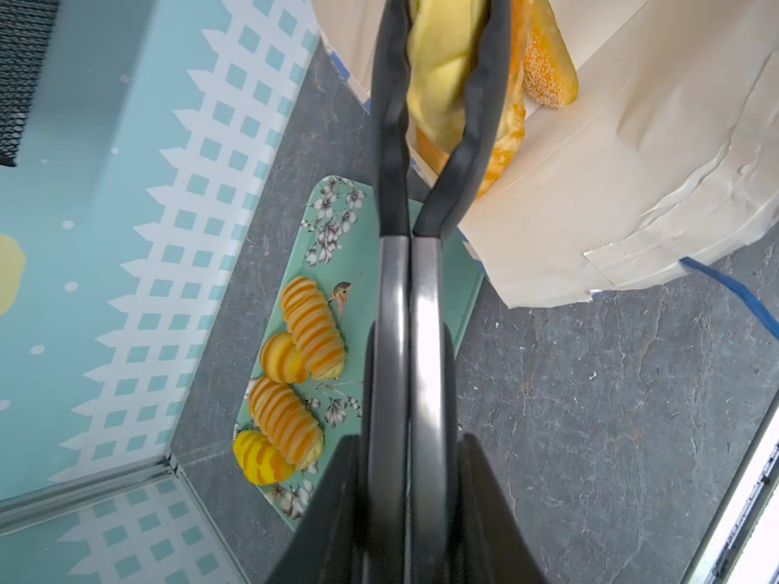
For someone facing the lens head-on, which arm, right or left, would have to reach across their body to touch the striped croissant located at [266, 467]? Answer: left
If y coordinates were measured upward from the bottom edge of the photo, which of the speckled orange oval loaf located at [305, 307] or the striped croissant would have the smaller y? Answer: the striped croissant
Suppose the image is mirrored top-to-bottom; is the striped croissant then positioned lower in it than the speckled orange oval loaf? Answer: no
